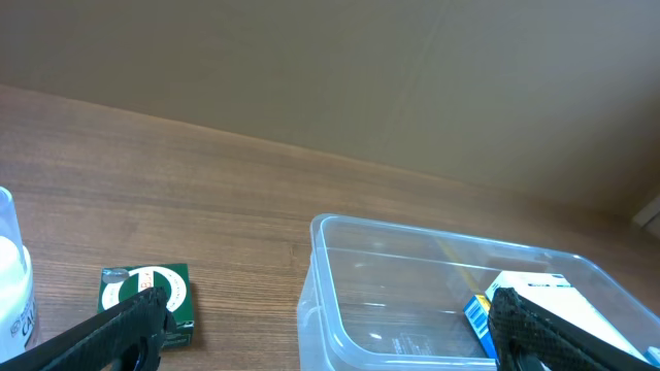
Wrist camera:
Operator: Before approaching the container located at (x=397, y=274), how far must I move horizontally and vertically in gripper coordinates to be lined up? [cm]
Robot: The alignment correction needed for the container located at (x=397, y=274) in the tool frame is 6.6 cm to the right and 15.1 cm down.
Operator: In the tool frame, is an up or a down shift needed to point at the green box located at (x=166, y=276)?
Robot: To aim directly at the green box located at (x=166, y=276), the end effector must shift, in its own frame, down.
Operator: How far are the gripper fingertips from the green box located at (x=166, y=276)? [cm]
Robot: Distance is 21.8 cm.
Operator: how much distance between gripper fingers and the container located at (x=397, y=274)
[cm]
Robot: About 25.0 cm straight-line.
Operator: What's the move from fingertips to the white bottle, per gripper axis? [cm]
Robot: Move the gripper 14.4 cm to the left, 5.4 cm down and 3.9 cm forward.
